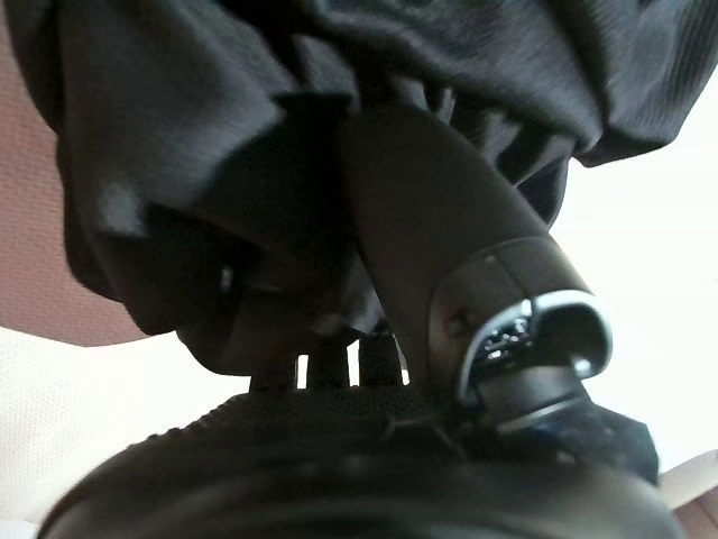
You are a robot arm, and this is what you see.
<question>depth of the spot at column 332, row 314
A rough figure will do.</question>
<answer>Around 4 in</answer>
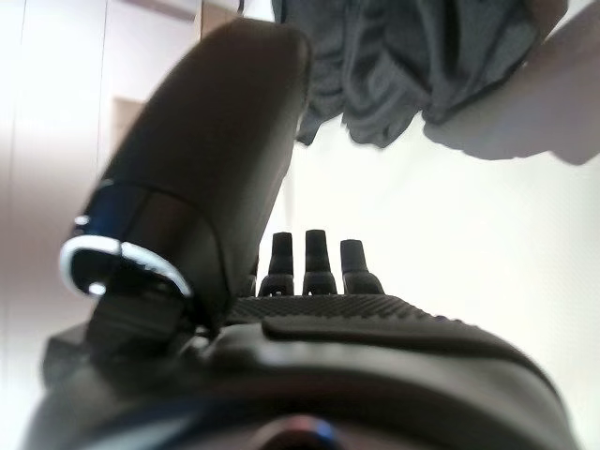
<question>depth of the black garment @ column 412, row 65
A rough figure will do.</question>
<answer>Around 9 in</answer>
